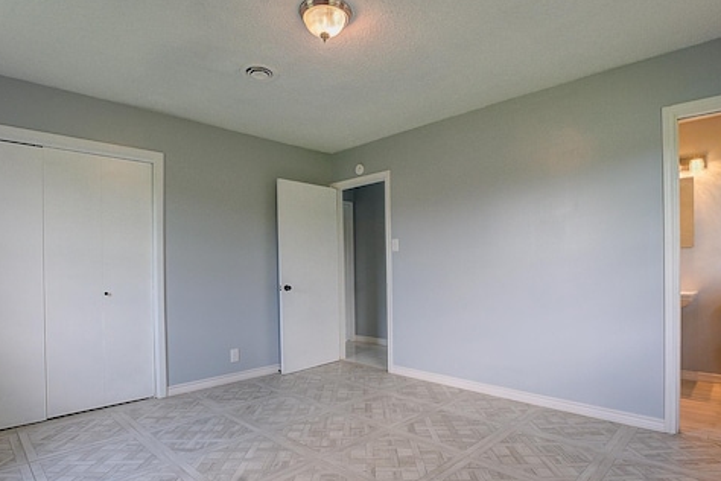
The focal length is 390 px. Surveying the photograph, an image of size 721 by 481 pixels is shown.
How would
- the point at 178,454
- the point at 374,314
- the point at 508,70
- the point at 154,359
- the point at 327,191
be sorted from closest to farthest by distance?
the point at 178,454 → the point at 508,70 → the point at 154,359 → the point at 327,191 → the point at 374,314

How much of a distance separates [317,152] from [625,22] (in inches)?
132

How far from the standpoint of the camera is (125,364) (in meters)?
3.40

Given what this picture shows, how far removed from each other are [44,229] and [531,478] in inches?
147

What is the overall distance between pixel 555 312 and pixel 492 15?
2129 millimetres

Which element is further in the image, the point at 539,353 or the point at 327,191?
the point at 327,191

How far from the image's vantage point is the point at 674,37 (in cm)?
240

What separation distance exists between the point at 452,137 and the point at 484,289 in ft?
4.82

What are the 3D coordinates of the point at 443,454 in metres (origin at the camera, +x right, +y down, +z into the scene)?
(0.51, 1.30, 2.28)

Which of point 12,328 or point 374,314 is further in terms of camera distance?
point 374,314

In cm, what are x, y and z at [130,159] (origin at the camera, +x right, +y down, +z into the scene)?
(-195, -68, 353)

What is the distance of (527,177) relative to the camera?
10.5 ft

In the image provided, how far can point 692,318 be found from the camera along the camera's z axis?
3606mm

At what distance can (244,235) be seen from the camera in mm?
4170

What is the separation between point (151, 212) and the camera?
362 cm

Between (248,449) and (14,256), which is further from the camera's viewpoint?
(14,256)

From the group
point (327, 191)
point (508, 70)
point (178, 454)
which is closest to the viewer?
point (178, 454)

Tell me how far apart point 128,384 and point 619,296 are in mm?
3980

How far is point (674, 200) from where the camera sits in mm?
2484

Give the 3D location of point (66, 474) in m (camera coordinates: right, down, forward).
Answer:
(-1.65, 1.32, 2.22)

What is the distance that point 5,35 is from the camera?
2.52 meters

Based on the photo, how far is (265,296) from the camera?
4271 mm

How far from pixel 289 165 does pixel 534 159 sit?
8.74ft
